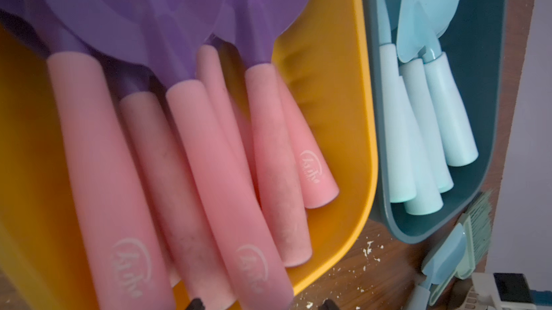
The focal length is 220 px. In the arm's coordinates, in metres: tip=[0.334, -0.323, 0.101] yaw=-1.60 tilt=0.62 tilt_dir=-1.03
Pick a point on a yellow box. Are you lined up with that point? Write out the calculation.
Yellow box: pixel (3, 166)
Spot straight below the gripper: (259, 296)
Offset right in the image ≈ -0.082 m
Offset up in the image ≈ 0.054 m
Image right, in the arm's axes = (cos(yaw), sin(yaw)) = (cos(-1.60), sin(-1.60)) = (-0.029, -1.000)
Image up, in the arm's axes = (-sin(yaw), cos(yaw)) = (1.000, -0.029)
Move = offset right × image right + offset up × image up = -0.082 × (-0.029, -1.000) + 0.054 × (1.000, -0.029) = (0.056, 0.080) m
Target = tip + move = (0.334, -0.323) + (0.056, 0.080) = (0.390, -0.243) m
Distance to move = √(0.056² + 0.080²) = 0.098 m
Lined up (within 0.02 m)? 0.098 ≥ 0.02, so no
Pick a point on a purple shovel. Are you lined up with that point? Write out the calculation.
Purple shovel: pixel (143, 9)
Spot straight below the gripper: (259, 296)
Offset right in the image ≈ -0.032 m
Offset up in the image ≈ 0.114 m
Image right, in the arm's axes = (cos(yaw), sin(yaw)) = (cos(-1.60), sin(-1.60)) = (-0.029, -1.000)
Image up, in the arm's axes = (-sin(yaw), cos(yaw)) = (1.000, -0.029)
Move = offset right × image right + offset up × image up = -0.032 × (-0.029, -1.000) + 0.114 × (1.000, -0.029) = (0.115, 0.029) m
Target = tip + move = (0.334, -0.323) + (0.115, 0.029) = (0.449, -0.294) m
Distance to move = √(0.115² + 0.029²) = 0.119 m
Lined up (within 0.02 m)? 0.119 ≥ 0.02, so no
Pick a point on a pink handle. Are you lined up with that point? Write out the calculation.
Pink handle: pixel (80, 106)
Spot straight below the gripper: (259, 296)
Offset right in the image ≈ -0.057 m
Offset up in the image ≈ 0.074 m
Image right, in the arm's axes = (cos(yaw), sin(yaw)) = (cos(-1.60), sin(-1.60)) = (-0.029, -1.000)
Image up, in the arm's axes = (-sin(yaw), cos(yaw)) = (1.000, -0.029)
Move = offset right × image right + offset up × image up = -0.057 × (-0.029, -1.000) + 0.074 × (1.000, -0.029) = (0.076, 0.055) m
Target = tip + move = (0.334, -0.323) + (0.076, 0.055) = (0.410, -0.268) m
Distance to move = √(0.076² + 0.055²) = 0.094 m
Lined up (within 0.02 m)? 0.094 ≥ 0.02, so no
